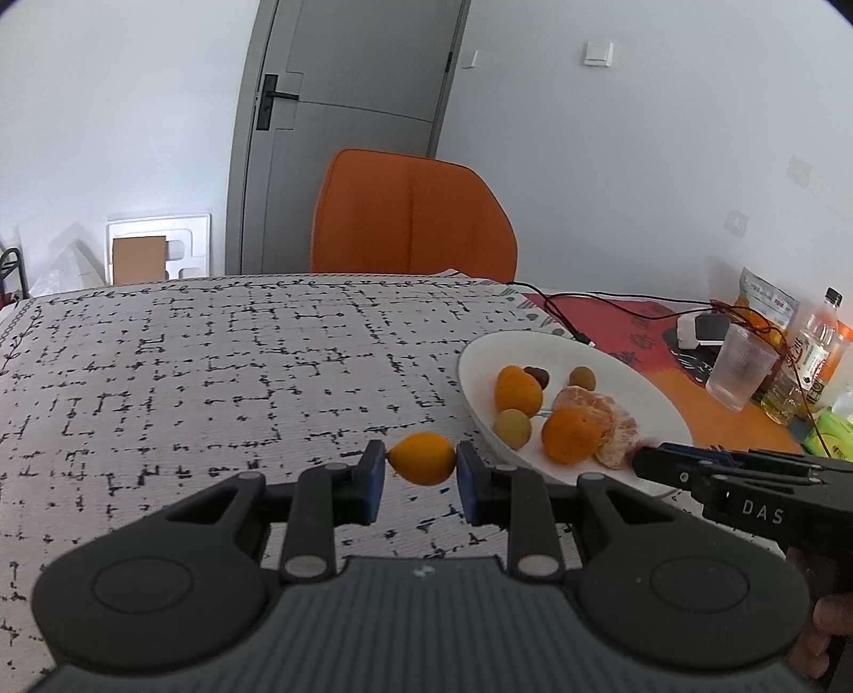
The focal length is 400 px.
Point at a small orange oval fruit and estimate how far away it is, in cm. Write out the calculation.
Location: (421, 458)
Endpoints: (404, 439), (446, 480)
Apparent span = √((446 − 404)² + (480 − 439)²) = 59 px
Real span ≈ 2.2 cm
Depth = focal length × real span / apparent span = 400 × 2.2 / 59 = 14.9 cm
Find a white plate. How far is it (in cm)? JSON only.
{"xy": [487, 354], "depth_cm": 33.3}
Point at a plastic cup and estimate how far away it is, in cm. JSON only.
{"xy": [745, 362], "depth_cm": 40.2}
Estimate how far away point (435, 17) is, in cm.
128.2
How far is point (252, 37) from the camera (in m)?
1.04
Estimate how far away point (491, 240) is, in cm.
85.4
